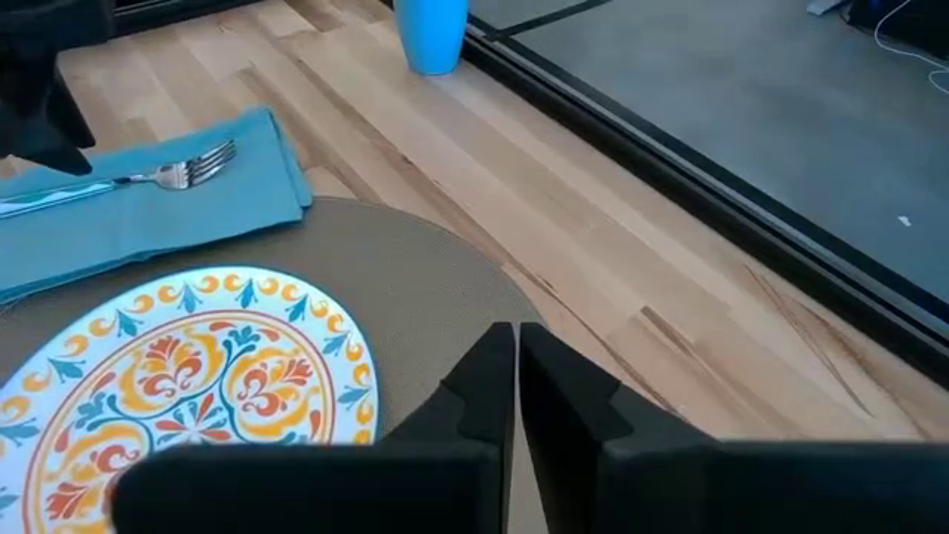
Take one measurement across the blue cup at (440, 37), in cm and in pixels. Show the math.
Physical size ≈ 6.2 cm
Opposite edges: (401, 37), (463, 37)
Size in pixels = 463 − 401 = 62 px
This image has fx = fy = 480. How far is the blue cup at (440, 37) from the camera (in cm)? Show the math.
Depth = focal length × physical size ÷ size in pixels = 480 × 6.2 ÷ 62 = 48.0 cm
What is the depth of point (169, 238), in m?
0.34
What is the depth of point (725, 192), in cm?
37.2
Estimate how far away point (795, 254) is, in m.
0.34
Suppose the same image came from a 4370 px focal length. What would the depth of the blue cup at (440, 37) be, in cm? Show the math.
Depth = focal length × physical size ÷ size in pixels = 4370 × 6.2 ÷ 62 = 437.0 cm
